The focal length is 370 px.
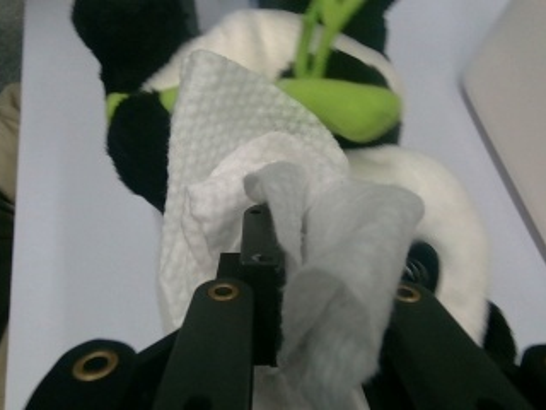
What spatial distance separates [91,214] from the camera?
221 mm

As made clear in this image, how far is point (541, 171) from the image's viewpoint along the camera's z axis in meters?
0.247

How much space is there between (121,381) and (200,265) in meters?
0.057

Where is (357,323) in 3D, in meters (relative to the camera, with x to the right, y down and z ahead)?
(0.015, 0.021, 0.065)

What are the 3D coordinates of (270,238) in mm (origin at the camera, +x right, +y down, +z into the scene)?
(-1, 8, 86)

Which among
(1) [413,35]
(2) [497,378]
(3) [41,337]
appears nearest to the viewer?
(2) [497,378]

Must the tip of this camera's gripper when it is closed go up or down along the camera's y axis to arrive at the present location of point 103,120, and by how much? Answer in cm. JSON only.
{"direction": "up", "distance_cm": 6.6}

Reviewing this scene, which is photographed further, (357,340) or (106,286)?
(106,286)

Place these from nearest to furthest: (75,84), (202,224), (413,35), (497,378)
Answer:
(497,378) → (202,224) → (75,84) → (413,35)

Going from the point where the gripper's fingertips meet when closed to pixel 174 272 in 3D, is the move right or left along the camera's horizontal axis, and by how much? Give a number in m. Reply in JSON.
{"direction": "left", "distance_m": 0.032}

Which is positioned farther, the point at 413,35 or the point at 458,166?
the point at 413,35

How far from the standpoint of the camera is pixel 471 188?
272 mm

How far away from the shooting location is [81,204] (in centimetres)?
22.3

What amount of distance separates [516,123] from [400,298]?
0.248m

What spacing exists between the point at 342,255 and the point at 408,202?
23mm

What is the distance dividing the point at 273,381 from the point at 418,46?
342 mm

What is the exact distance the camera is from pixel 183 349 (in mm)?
56

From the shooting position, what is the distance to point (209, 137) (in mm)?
114

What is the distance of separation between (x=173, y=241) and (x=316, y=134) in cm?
5.5

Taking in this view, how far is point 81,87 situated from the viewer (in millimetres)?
264

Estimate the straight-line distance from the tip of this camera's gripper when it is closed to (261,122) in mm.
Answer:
34

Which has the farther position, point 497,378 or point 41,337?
point 41,337

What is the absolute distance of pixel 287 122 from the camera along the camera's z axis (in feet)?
0.391

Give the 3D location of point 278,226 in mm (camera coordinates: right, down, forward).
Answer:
(1, 5, 87)

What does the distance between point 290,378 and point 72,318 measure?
0.539ft

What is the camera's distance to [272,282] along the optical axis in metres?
0.077

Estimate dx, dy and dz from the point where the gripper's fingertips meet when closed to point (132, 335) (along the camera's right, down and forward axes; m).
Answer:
(-0.078, 0.063, 0.080)
